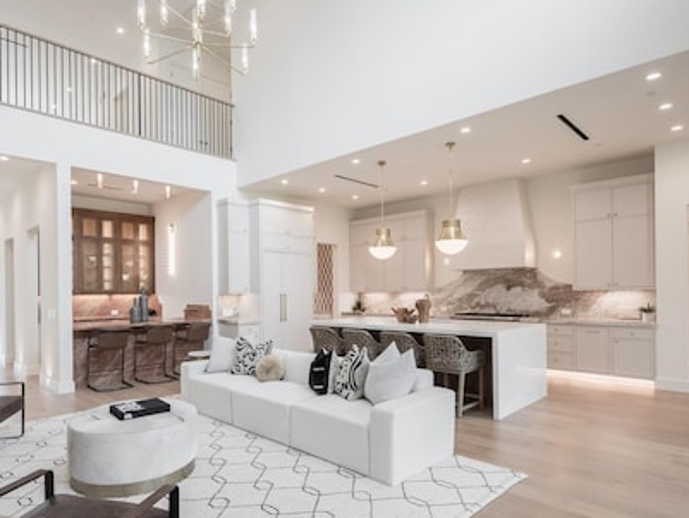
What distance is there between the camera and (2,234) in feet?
27.4

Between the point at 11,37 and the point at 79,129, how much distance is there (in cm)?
431

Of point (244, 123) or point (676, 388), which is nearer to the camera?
point (676, 388)

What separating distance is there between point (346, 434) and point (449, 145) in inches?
165

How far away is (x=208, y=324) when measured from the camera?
7.44 m

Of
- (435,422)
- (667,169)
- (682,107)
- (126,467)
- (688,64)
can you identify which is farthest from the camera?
(667,169)

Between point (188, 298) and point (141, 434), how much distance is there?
5.40 m

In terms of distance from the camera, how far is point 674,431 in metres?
4.47

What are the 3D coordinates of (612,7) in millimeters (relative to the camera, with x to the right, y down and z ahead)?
(2300, -2158, 4370)

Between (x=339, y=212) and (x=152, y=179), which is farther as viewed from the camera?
(x=339, y=212)

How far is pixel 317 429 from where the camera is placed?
3.52 metres

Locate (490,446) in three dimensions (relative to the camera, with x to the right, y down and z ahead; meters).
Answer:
(1.24, 1.63, 3.95)

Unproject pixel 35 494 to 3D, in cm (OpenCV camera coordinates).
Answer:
(-205, 156, 275)

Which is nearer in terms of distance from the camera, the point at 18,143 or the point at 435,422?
the point at 435,422

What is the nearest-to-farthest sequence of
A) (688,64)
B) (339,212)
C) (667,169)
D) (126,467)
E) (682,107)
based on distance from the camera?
(126,467) < (688,64) < (682,107) < (667,169) < (339,212)

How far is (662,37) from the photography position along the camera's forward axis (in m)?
4.11

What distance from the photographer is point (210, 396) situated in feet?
15.0

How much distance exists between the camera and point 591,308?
7.54 meters

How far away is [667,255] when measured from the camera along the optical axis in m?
6.34

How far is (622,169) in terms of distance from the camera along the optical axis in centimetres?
736

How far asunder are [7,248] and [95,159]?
372 centimetres

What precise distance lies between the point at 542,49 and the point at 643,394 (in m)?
4.33

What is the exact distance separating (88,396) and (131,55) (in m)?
7.66
